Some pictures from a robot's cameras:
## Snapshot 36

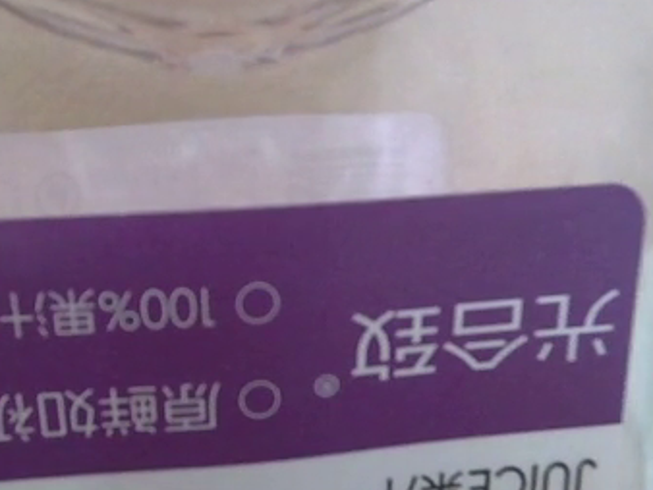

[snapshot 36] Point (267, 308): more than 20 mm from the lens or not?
yes
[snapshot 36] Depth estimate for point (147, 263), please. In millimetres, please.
49
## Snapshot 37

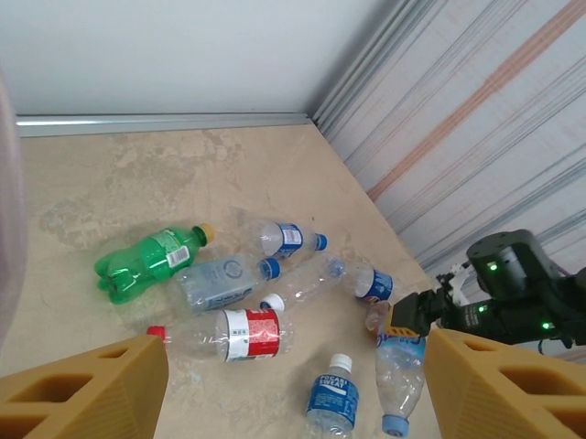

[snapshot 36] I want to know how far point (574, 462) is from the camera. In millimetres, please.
57
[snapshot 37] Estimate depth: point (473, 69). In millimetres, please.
721
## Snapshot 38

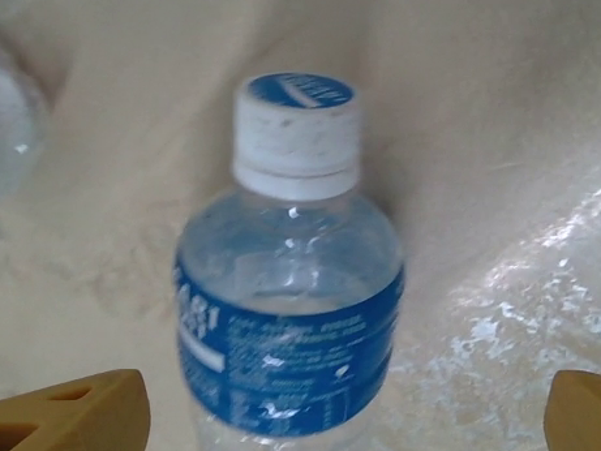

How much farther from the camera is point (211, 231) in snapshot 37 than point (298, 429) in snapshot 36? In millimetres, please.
465
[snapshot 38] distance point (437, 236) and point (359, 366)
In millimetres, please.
51
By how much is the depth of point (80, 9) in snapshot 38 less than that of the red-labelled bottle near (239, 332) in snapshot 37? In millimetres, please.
251
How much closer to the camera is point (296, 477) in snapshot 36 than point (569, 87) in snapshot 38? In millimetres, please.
71
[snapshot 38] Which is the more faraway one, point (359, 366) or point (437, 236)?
point (437, 236)
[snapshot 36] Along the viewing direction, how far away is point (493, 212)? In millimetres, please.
54
